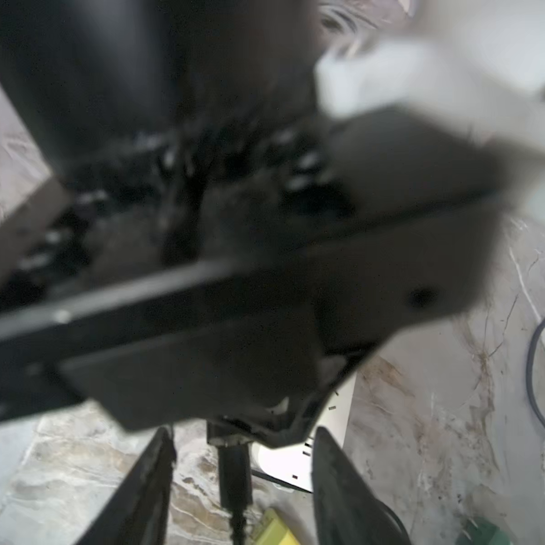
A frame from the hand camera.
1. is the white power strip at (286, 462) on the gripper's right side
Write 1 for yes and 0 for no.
1
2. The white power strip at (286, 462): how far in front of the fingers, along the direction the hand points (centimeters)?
~10.5 centimeters.
